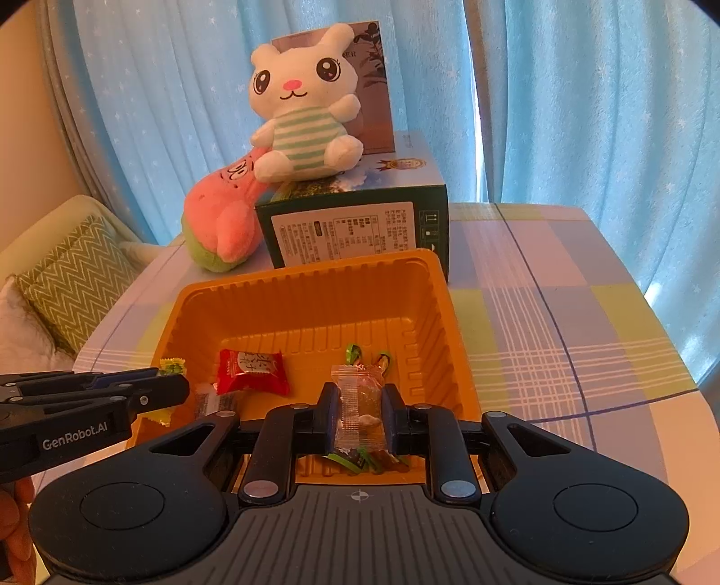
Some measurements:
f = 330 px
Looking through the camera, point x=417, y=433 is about 90 millimetres away.
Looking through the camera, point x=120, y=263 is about 918 millimetres away.
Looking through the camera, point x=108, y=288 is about 868 millimetres away.
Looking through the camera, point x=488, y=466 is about 76 millimetres away.
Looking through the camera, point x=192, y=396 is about 287 millimetres away.
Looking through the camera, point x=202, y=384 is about 299 millimetres away.
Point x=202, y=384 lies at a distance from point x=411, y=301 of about 220 millimetres.
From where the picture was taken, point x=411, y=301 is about 323 millimetres away.
